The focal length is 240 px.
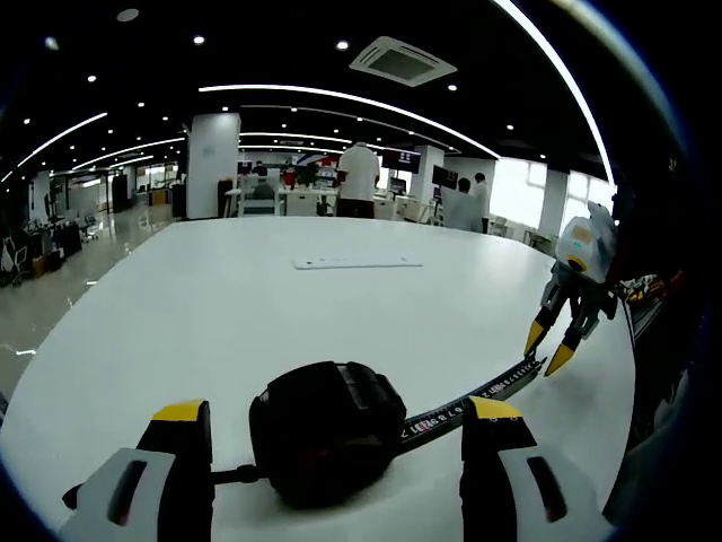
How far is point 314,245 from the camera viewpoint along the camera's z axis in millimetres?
577

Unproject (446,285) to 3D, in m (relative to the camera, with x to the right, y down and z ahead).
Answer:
(0.192, -0.002, 0.447)

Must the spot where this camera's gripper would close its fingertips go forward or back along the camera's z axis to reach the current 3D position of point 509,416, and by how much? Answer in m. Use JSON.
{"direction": "back", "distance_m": 0.043}

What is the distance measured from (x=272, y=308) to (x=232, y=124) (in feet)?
18.959

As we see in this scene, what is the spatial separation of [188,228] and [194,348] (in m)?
0.624

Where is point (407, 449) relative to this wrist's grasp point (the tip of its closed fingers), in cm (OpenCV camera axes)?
(4.0, 6.2, 2.7)

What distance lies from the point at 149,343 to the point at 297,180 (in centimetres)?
364.5

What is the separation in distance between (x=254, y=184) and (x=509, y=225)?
5441 mm

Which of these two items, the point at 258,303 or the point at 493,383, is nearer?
the point at 493,383

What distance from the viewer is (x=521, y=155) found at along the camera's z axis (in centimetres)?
408.2

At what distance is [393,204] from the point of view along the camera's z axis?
12.462 ft

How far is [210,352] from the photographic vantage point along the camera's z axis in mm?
207

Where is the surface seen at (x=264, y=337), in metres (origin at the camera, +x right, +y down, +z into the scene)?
(-0.092, 0.055, 0.246)

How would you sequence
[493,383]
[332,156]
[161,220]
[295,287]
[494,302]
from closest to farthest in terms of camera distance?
[493,383] < [295,287] < [494,302] < [161,220] < [332,156]

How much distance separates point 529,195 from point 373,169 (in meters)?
4.339

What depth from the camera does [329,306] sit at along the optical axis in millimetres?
324

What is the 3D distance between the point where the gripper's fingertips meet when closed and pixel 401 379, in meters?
0.111

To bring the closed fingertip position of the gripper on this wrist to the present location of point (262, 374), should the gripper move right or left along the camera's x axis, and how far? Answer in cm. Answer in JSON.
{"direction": "left", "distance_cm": 8.2}

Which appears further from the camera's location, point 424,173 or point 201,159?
point 424,173

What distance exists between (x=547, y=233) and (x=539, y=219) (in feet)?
1.319

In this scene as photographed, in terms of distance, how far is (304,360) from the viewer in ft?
0.730

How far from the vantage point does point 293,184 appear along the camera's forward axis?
3.371 m

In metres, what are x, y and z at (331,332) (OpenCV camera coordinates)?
(-0.021, 0.053, 0.271)

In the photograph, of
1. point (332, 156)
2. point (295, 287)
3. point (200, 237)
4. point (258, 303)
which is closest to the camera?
point (258, 303)

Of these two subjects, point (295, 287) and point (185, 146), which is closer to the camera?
point (295, 287)

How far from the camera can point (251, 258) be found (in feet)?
1.498

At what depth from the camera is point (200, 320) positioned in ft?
0.825
